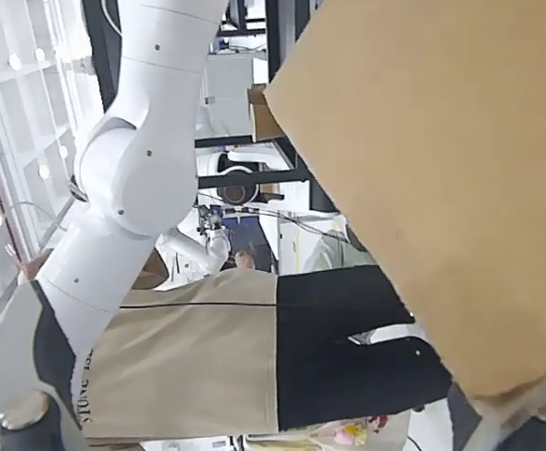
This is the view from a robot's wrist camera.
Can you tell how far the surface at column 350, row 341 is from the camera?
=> Roughly 99.3cm
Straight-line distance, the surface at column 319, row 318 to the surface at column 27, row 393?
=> Roughly 91.7cm
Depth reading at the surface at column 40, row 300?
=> Roughly 10.2cm
